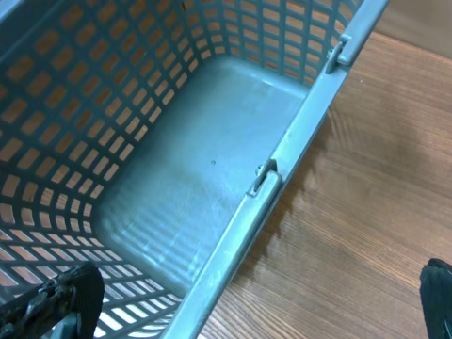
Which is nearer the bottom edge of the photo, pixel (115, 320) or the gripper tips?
pixel (115, 320)
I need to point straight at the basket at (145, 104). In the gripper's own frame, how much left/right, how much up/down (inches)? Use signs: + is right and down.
(-6.9, 1.5)
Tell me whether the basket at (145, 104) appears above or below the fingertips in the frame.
above
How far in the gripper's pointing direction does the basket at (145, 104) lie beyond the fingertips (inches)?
14.8
